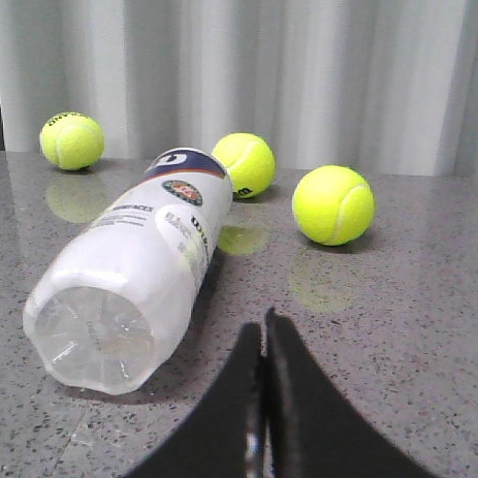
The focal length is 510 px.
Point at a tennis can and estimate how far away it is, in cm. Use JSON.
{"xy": [132, 282], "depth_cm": 22.5}
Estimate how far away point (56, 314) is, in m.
0.229
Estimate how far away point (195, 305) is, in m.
0.326
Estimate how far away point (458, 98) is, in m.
0.630
